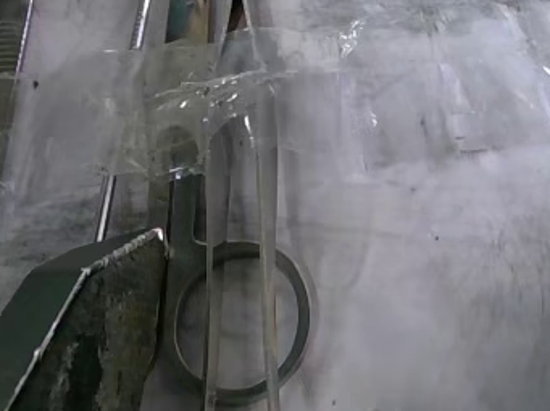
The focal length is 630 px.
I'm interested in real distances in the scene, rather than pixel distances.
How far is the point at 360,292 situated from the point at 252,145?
32 mm

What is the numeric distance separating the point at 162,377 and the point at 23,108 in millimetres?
61

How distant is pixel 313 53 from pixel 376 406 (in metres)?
0.068

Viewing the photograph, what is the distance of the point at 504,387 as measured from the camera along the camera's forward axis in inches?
3.51

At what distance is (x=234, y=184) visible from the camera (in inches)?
4.32

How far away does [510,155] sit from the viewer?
108 mm

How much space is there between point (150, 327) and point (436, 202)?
0.051 meters

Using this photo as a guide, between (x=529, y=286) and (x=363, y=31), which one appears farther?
(x=363, y=31)

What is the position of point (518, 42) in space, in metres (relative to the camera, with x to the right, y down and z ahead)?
(0.047, -0.032, 0.120)

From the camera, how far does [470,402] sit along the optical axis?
89mm

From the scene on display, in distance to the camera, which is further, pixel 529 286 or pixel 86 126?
pixel 86 126

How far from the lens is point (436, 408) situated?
0.089 m

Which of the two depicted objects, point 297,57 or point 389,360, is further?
point 297,57

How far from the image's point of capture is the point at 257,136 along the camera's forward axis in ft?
0.371

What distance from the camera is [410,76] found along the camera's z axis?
0.392 ft

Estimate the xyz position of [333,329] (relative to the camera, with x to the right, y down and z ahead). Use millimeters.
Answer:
(9, 19, 97)

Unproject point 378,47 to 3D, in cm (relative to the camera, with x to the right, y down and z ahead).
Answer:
(2.1, -3.1, 12.4)

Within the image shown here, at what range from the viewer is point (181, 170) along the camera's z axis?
0.111 m

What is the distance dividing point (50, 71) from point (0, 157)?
2.0cm

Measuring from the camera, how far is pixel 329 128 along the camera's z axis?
114mm

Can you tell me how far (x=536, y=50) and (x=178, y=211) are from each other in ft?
0.242
